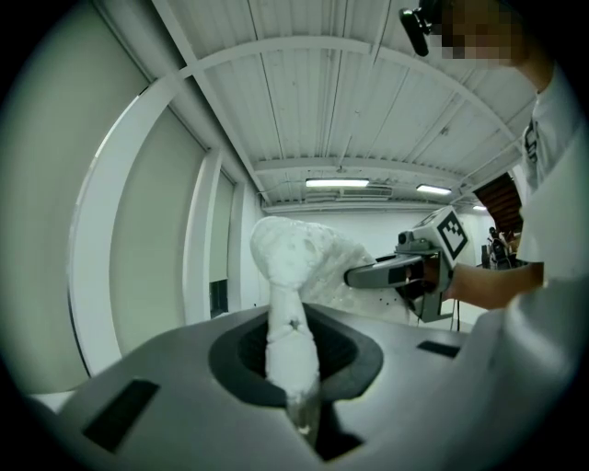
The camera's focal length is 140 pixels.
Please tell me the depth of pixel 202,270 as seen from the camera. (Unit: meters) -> About 1.16 metres
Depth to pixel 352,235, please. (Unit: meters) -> About 3.42 metres
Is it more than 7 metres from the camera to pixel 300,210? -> No
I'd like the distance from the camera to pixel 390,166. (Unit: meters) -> About 2.02 metres
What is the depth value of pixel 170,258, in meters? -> About 0.97 metres
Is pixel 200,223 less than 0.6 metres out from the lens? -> No
